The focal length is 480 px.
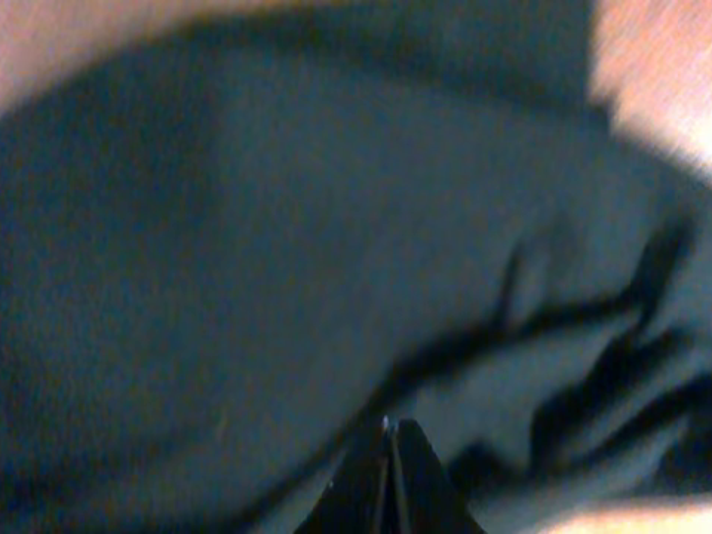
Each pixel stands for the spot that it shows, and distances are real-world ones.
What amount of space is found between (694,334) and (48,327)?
0.36 m

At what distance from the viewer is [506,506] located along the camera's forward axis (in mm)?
250

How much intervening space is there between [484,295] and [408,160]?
73 millimetres

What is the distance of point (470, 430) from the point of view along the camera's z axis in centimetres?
25.2

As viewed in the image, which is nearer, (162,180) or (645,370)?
(645,370)

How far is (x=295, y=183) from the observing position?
235mm

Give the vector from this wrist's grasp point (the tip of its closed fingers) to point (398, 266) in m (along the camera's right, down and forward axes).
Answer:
(0.015, -0.035, 0.139)

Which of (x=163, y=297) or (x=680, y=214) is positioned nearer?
(x=680, y=214)

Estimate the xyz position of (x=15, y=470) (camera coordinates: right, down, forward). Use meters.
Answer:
(-0.247, 0.149, 0.366)

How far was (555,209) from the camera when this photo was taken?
0.20 m

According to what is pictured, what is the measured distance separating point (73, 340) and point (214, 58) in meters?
0.20

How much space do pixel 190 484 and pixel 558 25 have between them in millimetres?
327

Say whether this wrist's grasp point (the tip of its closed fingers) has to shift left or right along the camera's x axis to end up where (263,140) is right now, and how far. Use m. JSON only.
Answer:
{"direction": "left", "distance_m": 0.050}

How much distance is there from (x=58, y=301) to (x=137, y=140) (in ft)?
0.40

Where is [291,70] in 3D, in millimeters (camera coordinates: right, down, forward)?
(-29, -89, 218)

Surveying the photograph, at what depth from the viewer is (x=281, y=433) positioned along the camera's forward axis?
0.29 meters

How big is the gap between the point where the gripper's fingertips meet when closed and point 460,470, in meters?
0.19

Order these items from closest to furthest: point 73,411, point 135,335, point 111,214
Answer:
point 111,214 < point 135,335 < point 73,411

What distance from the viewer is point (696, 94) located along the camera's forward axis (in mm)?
176

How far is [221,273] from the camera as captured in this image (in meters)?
0.26

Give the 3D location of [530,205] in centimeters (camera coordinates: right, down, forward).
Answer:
(7.7, -2.7, 20.7)

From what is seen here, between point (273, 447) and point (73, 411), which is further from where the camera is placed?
point (73, 411)

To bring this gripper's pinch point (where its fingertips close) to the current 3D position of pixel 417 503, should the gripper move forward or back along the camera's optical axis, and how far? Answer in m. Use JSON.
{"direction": "back", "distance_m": 0.034}

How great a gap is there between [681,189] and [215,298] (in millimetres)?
231

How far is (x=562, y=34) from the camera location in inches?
7.21

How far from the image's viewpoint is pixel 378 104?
21.2 centimetres

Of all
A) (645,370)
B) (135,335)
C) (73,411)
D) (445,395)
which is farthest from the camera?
(73,411)
